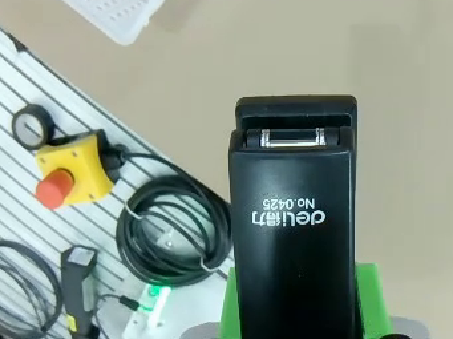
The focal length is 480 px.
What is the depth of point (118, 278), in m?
0.671
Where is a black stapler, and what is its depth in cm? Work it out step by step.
Location: (294, 285)
Edges: (237, 276), (357, 273)
Apparent span = sqrt((357 - 237)^2 + (276 - 273)^2) = 120 px
Real span: about 2.6 cm
Distance from the camera = focal length * real span / apparent span = 480 * 2.6 / 120 = 10.4 cm
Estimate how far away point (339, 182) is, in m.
0.098
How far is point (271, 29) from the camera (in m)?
0.374
